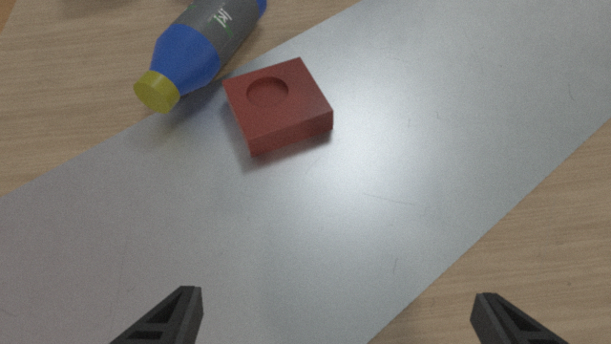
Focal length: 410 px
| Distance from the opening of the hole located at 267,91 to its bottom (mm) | 6 |
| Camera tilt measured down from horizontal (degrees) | 56 |
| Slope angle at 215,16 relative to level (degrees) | 33 |
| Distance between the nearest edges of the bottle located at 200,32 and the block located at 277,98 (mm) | 11 |
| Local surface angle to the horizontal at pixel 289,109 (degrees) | 0 |
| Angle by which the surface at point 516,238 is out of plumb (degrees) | 90 |
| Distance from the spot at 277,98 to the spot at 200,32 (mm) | 75 |
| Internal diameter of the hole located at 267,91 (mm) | 32 |
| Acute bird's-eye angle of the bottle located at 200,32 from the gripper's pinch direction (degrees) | 67 |
